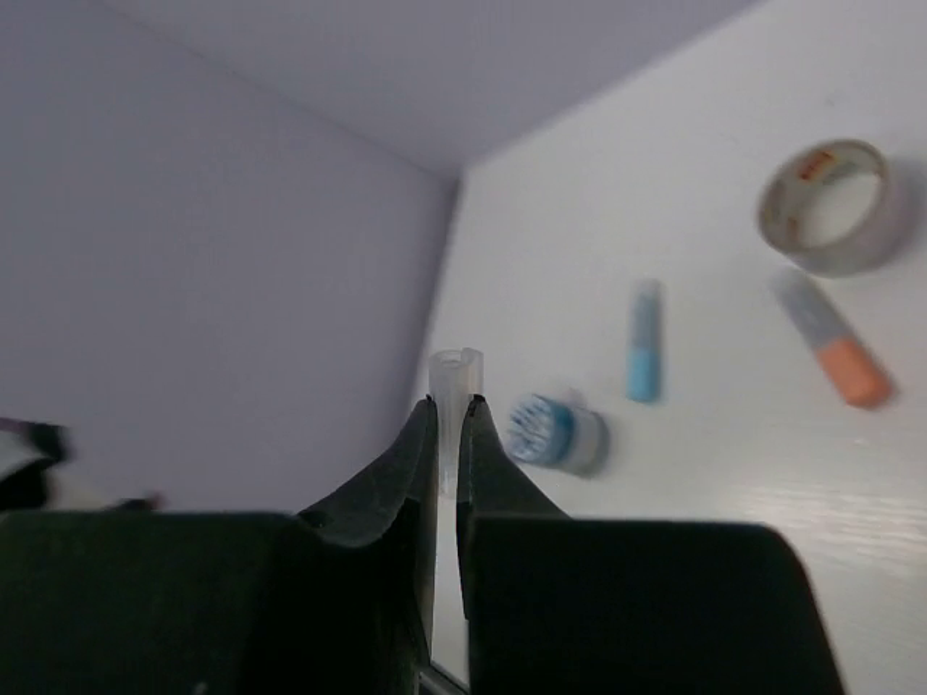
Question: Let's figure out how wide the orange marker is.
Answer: Roughly 2.6 cm.

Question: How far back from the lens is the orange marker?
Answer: Roughly 36.3 cm.

